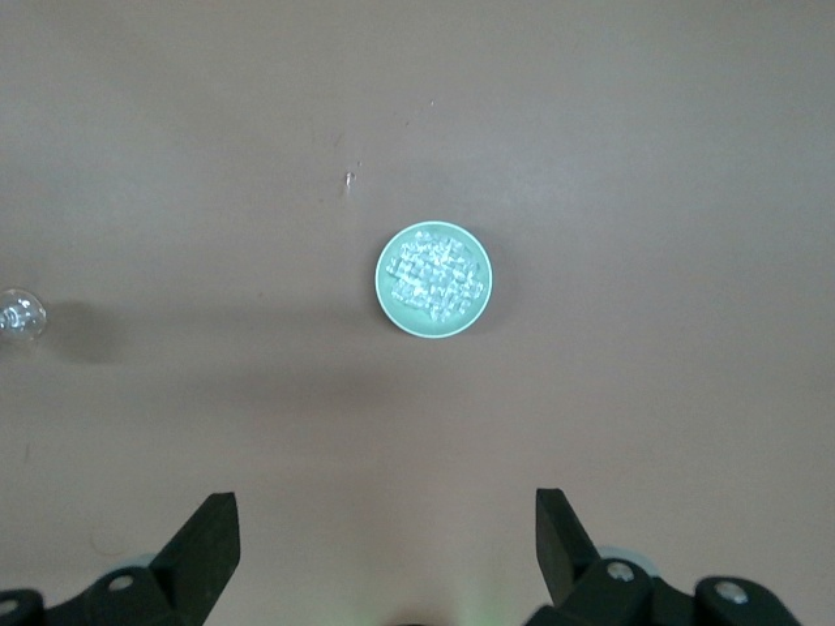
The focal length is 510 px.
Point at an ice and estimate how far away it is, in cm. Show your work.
Position in the image: (432, 277)
Opposite edges: (400, 249), (471, 304)
Size in pixels = sqrt((471 - 400)**2 + (304 - 249)**2) = 90 px
Actual size ~ 10.8 cm
Distance from the camera = focal length * actual size / size in pixels = 510 * 10.8 / 90 = 61.2 cm
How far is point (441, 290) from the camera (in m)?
0.61
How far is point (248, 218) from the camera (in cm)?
62.7
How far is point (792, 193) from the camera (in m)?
0.61
